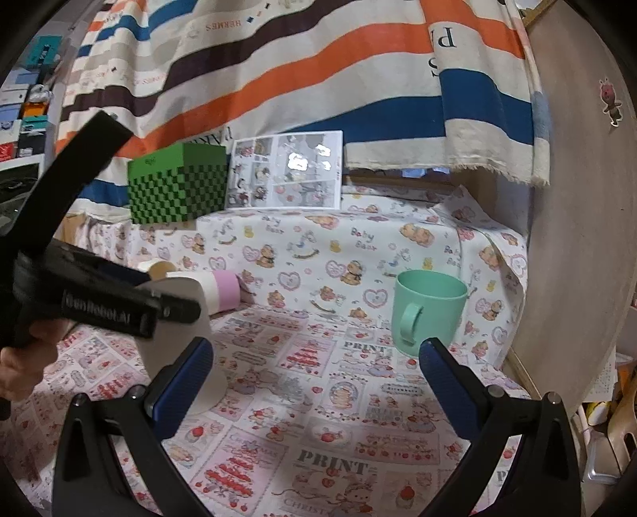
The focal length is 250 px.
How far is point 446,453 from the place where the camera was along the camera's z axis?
136 millimetres

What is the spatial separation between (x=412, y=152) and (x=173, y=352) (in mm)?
368

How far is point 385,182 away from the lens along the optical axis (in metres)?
0.413

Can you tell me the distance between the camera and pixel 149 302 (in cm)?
10.2

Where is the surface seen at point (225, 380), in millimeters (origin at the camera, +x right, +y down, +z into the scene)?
(-93, 115, 219)

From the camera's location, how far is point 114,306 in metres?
0.086

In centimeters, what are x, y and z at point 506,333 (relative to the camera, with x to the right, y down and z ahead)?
(29.6, 10.2, 28.7)

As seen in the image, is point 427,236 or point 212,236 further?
point 212,236

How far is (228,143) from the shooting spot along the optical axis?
45.6 cm

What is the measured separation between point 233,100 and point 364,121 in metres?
0.292

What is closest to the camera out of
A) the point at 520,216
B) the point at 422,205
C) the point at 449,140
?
the point at 449,140

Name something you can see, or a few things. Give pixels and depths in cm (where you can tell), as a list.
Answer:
- green checkered box (177, 183): 33.5 cm
- wooden panel (577, 239)
- mint green mug (428, 308): 23.1 cm
- picture sheet (285, 171): 42.9 cm

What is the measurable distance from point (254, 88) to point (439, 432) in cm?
60.9

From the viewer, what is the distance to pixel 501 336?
299mm

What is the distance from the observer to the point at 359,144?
0.374 meters

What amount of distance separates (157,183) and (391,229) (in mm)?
390

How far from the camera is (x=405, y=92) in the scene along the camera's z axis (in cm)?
26.8

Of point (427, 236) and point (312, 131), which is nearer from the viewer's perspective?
point (427, 236)
